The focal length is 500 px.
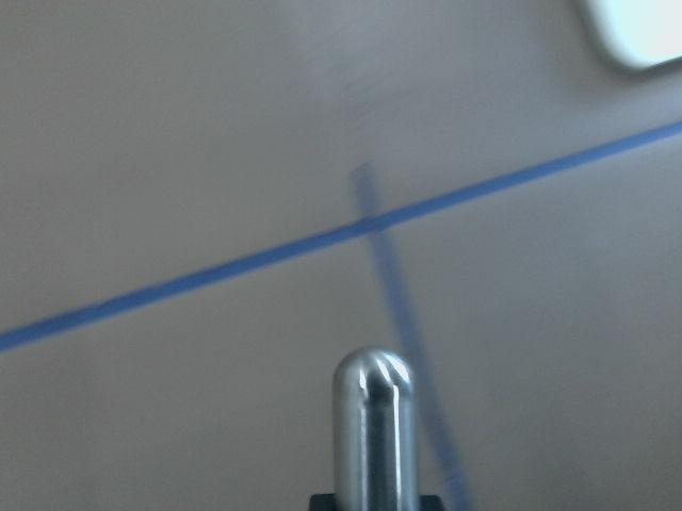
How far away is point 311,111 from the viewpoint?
331mm

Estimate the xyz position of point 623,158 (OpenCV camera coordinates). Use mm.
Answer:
(223, -80, 392)

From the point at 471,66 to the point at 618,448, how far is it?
0.293 metres

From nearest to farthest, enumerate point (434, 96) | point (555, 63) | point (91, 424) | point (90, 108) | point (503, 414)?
1. point (91, 424)
2. point (90, 108)
3. point (503, 414)
4. point (434, 96)
5. point (555, 63)

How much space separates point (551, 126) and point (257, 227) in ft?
0.784

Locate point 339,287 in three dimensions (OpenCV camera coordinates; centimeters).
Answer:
(-0.1, 1.9, 31.4)

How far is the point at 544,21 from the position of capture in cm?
39.5

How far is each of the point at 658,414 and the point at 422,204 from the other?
230 mm

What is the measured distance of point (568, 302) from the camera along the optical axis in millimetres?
355

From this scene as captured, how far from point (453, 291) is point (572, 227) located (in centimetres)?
11.2

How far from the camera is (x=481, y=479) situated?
1.030 ft

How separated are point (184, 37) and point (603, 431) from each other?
0.385 metres

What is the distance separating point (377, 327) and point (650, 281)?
22.2 centimetres

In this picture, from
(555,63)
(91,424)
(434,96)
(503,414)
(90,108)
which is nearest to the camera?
(91,424)

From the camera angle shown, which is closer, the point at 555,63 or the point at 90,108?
the point at 90,108

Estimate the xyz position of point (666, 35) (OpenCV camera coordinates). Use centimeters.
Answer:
(28.0, -19.2, 42.3)

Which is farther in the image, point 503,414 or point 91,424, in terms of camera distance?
point 503,414

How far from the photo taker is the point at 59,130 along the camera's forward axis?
289 mm

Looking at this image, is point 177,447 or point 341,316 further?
point 341,316

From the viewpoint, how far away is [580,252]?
1.198 feet

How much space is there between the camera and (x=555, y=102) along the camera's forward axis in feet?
1.260

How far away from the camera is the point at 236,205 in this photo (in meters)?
0.307

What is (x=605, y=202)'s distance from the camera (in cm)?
37.9
